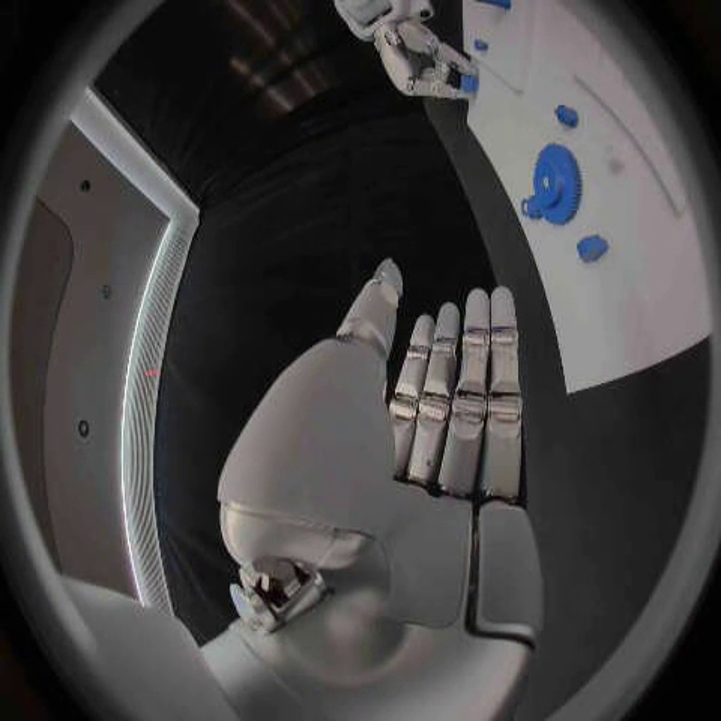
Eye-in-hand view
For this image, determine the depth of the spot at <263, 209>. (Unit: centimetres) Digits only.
96
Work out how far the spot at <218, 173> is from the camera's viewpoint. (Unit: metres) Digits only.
1.03
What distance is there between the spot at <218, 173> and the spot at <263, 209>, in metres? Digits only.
0.66
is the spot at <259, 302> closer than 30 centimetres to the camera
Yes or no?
no
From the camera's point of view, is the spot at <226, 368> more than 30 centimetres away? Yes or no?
yes
